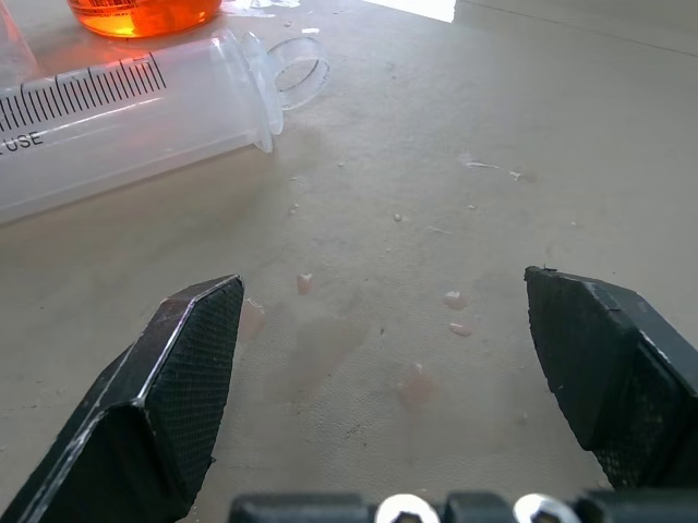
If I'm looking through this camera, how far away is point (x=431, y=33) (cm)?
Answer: Approx. 22.4cm
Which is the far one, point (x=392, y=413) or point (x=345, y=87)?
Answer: Point (x=345, y=87)
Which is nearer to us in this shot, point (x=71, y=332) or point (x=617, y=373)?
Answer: Point (x=617, y=373)
